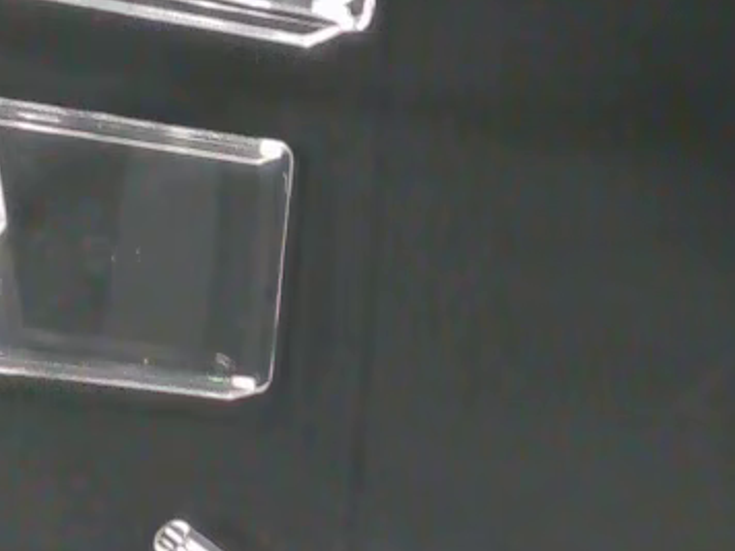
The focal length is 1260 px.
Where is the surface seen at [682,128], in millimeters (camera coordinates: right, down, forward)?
(126, -59, 504)

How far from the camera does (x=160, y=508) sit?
39.7 centimetres

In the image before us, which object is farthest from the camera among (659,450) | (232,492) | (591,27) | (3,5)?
(591,27)

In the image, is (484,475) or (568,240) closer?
(484,475)

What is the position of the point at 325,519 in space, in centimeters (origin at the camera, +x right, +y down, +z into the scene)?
(-1.4, 7.9, 40.5)

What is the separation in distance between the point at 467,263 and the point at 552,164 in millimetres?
58

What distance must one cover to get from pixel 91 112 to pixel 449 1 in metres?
0.152

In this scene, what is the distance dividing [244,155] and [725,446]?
0.201m

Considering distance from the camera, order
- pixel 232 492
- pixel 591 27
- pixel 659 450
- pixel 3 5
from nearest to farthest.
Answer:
pixel 232 492 < pixel 659 450 < pixel 3 5 < pixel 591 27

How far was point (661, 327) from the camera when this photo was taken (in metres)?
0.461

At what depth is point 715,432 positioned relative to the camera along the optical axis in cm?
44.5

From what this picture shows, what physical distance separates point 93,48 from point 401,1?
123mm

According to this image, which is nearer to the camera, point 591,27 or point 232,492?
point 232,492

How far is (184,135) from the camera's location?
45.9 centimetres

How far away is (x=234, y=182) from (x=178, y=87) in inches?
1.75

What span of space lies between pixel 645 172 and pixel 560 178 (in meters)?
0.036

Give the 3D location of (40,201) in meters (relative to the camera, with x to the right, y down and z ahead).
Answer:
(-0.112, -0.025, 0.436)

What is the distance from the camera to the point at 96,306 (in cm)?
42.3

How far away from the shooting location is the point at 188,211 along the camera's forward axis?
1.460 ft

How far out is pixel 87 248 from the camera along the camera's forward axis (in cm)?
43.1

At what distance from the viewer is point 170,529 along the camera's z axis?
39.2 cm

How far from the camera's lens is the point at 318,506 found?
1.334ft
